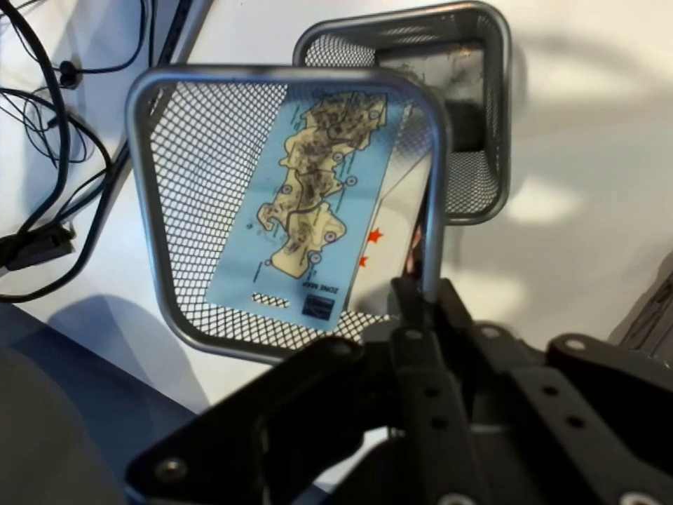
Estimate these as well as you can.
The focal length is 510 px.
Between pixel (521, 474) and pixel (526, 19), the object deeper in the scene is pixel (526, 19).
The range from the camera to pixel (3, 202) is 0.481 metres.
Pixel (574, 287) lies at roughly 0.355 metres from the camera.
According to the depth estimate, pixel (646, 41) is 0.289 metres from the camera.
